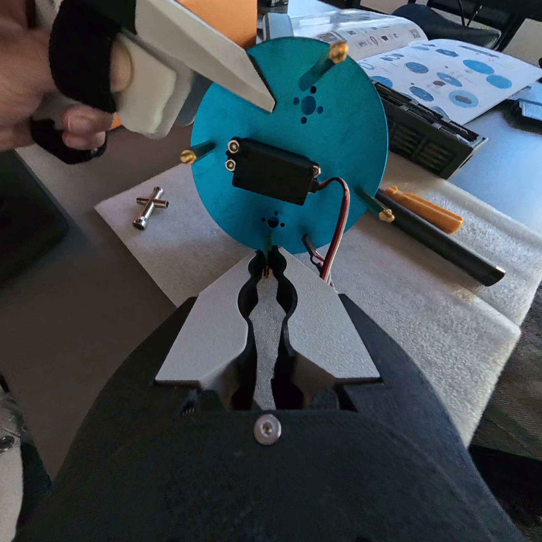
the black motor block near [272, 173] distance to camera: 129 millimetres
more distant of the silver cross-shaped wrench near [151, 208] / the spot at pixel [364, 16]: The spot at pixel [364, 16]
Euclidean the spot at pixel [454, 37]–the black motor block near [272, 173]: 1685 millimetres
